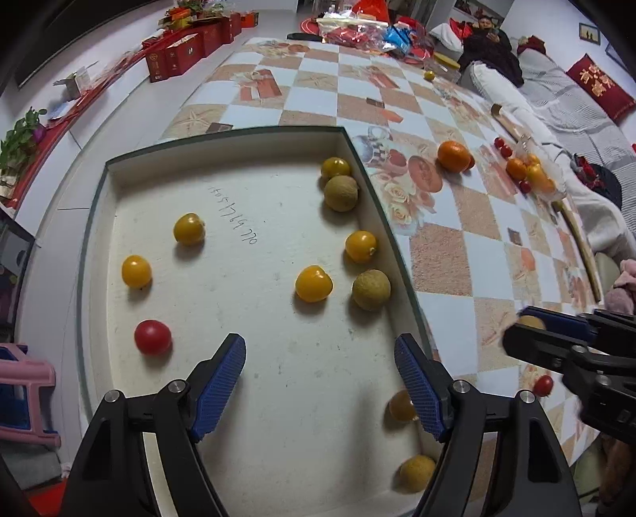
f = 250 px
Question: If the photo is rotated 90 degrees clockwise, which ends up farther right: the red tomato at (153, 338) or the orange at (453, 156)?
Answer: the orange

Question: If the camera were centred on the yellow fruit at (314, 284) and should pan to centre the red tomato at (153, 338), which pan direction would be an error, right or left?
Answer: right

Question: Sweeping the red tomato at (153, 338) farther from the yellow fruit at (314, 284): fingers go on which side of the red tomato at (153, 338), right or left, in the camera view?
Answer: right

